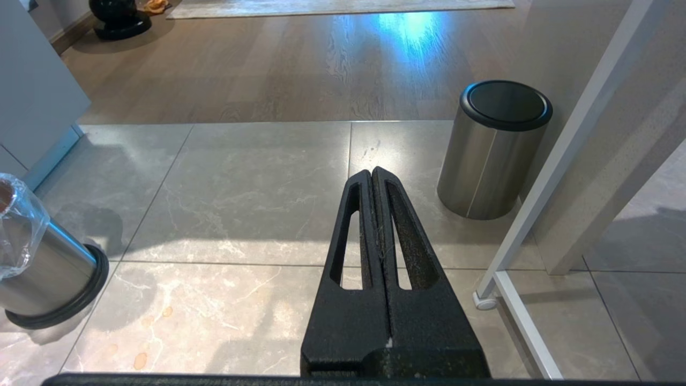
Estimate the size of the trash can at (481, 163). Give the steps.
Actual size ≈ 35.9 cm
Edge pixels: (460, 215), (515, 82)
Apparent size = √((515 - 460)² + (215 - 82)²) = 144 px
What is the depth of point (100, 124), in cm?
131.2
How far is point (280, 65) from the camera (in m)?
1.53
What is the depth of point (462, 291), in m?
0.80
